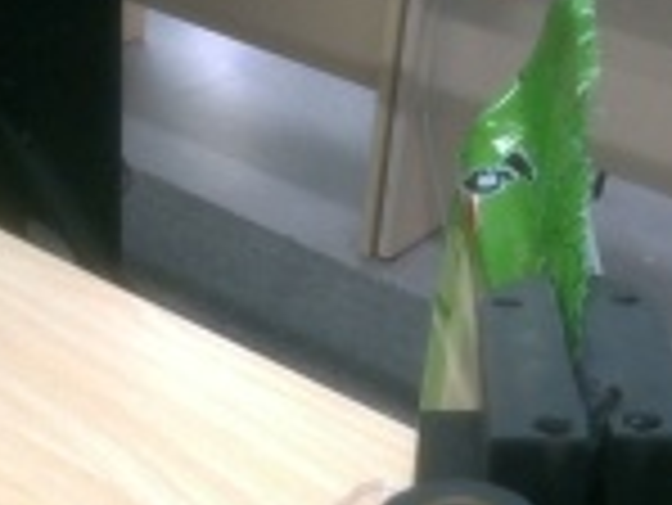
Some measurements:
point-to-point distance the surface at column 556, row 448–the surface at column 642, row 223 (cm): 210.4
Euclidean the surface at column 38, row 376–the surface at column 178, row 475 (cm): 10.1
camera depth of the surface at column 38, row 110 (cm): 147.2
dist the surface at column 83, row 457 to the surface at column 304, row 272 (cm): 134.2
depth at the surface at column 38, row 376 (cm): 50.2
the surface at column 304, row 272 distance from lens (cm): 179.3
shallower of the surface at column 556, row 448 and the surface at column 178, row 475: surface at column 556, row 448
